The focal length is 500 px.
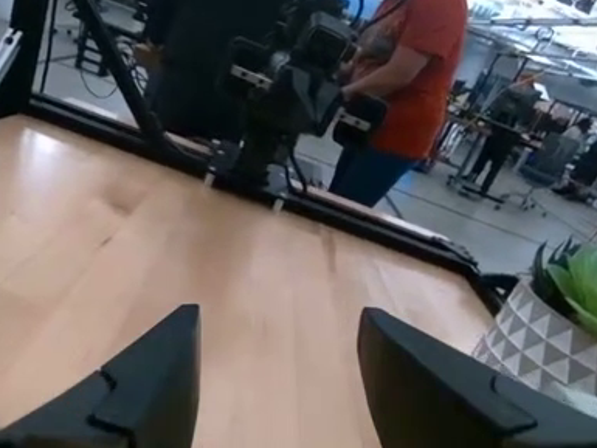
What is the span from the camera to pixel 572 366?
355 mm

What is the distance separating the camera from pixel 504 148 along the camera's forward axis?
5717 mm

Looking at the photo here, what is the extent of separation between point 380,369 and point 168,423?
0.041 metres

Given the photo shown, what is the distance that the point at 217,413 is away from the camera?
32.5 cm

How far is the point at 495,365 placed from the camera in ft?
1.305

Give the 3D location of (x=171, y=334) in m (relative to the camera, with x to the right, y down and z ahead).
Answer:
(-0.023, 0.020, 0.087)

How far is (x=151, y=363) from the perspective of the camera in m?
0.074

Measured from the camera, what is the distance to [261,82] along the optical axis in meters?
0.559

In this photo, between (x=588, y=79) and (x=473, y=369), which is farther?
(x=588, y=79)

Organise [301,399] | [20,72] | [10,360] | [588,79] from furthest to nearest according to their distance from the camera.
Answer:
[588,79] → [20,72] → [301,399] → [10,360]

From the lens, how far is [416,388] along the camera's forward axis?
81 millimetres

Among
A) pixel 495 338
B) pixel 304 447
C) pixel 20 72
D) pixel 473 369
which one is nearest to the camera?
pixel 473 369

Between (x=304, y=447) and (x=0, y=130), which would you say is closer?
(x=304, y=447)

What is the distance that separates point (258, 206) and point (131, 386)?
668 millimetres

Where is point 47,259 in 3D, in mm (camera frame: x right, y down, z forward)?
(-209, 29, 396)

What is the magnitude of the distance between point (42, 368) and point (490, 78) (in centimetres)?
600.8

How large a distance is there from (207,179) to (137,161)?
103 millimetres

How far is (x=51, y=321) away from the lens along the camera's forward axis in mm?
335

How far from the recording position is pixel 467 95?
5.743 meters

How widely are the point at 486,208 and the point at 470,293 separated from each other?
5.270 metres

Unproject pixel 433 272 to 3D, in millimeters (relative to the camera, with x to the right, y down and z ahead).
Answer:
(195, 72, 770)

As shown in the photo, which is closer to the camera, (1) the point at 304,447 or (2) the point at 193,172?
(1) the point at 304,447

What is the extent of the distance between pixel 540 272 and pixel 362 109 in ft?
0.929
